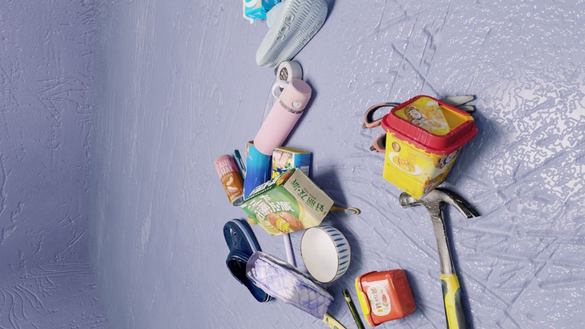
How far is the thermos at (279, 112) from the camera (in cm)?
96.2
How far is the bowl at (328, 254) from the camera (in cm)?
87.2
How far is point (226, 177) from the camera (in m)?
1.163
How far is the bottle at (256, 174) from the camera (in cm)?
108.1
